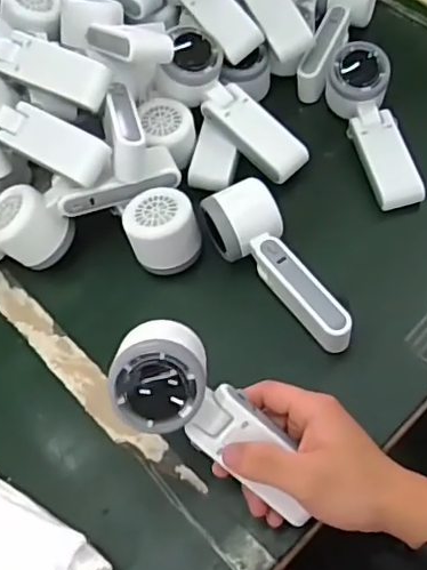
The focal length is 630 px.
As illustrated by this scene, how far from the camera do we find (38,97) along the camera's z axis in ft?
1.88

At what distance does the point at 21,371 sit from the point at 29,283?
0.09m

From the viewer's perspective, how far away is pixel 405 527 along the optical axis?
39.0 centimetres

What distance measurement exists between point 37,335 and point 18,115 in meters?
0.19

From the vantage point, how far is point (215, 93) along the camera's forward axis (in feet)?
1.91

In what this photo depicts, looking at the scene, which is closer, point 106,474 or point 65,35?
point 106,474

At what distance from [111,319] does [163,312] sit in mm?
46

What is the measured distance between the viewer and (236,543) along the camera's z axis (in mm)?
444

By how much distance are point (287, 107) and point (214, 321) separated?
9.45 inches

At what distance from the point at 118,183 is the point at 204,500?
258mm

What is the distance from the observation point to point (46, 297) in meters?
0.58

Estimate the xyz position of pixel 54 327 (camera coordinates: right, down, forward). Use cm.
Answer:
(-13.2, 3.5, 55.0)

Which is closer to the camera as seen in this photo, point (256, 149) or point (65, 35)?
point (256, 149)

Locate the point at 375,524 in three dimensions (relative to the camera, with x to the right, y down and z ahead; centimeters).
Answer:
(10.0, 14.8, 38.8)

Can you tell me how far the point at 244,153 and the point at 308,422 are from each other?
274 mm

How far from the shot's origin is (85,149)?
0.53 metres

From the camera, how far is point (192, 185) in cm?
58.7

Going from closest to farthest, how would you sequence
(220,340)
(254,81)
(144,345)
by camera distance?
(144,345), (220,340), (254,81)

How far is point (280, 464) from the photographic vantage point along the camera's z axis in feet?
1.25

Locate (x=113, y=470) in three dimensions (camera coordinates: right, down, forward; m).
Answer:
(-0.072, 0.137, 0.485)

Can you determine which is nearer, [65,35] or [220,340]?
[220,340]

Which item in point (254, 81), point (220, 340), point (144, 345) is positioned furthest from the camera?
point (254, 81)

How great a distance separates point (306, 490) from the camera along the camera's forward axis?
0.38 metres
